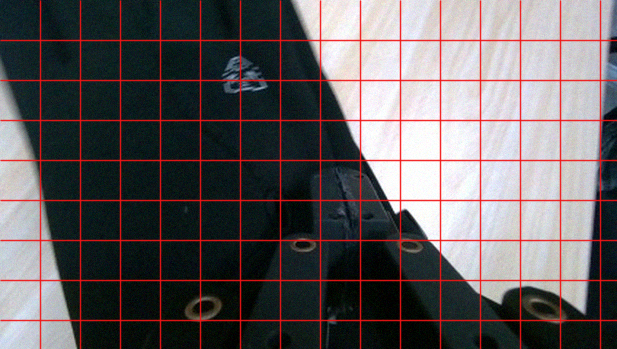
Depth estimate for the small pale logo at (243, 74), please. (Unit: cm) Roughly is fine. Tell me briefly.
Approximately 12cm.
